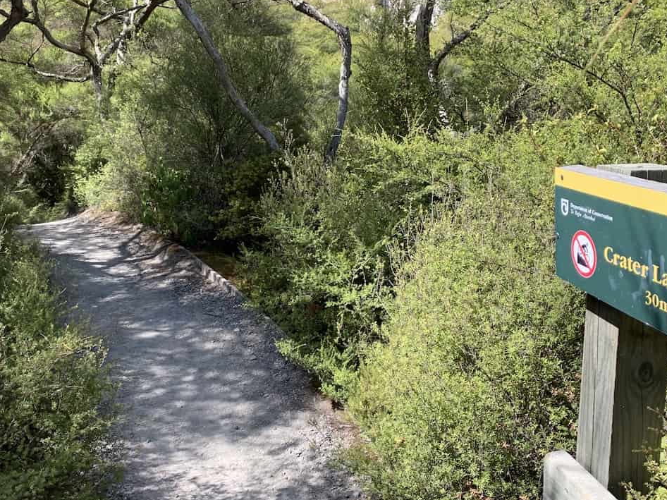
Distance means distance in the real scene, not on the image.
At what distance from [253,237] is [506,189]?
18.8 feet

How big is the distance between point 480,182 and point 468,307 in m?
2.71

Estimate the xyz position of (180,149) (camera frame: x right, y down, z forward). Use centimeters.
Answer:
(-281, -186, 1119)

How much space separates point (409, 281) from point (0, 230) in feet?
16.8

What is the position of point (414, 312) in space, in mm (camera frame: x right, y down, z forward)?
(626, 480, 4773)

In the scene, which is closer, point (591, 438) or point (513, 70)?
point (591, 438)

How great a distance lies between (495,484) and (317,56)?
60.6ft

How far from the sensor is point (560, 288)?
144 inches

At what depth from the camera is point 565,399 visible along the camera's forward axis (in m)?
3.73

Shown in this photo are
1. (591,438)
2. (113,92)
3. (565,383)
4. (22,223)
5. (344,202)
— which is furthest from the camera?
(113,92)

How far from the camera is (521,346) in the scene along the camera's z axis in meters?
3.60

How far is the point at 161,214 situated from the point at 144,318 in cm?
352

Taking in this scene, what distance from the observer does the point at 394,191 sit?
771 cm

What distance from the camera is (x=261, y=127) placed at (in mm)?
10070

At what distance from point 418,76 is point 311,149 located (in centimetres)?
219

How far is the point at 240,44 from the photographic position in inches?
437

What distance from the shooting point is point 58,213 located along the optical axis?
20.1 metres

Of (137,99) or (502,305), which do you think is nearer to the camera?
(502,305)

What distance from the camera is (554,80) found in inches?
234

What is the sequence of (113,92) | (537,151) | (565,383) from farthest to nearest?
(113,92), (537,151), (565,383)

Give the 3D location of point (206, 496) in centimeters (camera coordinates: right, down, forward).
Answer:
(-102, 197, 483)

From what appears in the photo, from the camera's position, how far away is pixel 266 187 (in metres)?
9.85

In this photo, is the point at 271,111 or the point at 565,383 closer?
the point at 565,383
